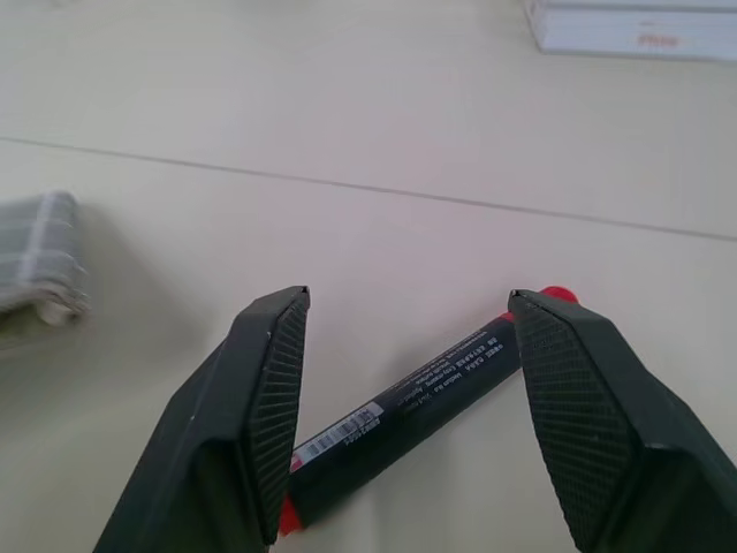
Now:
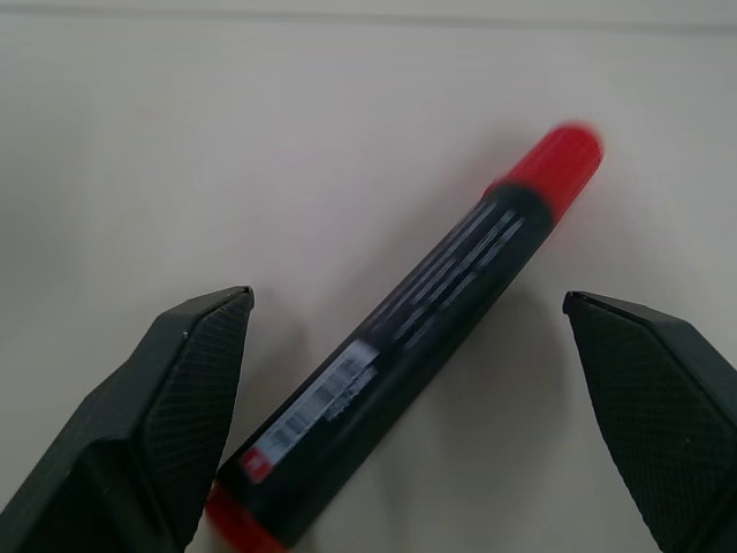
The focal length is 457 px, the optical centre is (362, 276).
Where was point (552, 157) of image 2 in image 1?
hidden
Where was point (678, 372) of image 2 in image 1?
on the gripper
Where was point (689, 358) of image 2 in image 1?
on the gripper
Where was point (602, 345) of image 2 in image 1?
on the gripper
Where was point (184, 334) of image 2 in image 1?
on the gripper
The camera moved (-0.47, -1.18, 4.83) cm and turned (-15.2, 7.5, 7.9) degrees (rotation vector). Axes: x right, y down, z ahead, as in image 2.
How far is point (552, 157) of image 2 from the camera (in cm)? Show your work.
In image 1: hidden, so can't triangulate
Depth ~ 10.9 cm
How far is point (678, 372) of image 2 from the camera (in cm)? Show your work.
In image 1: it moves with the camera, so can't triangulate
Depth ~ 6.3 cm
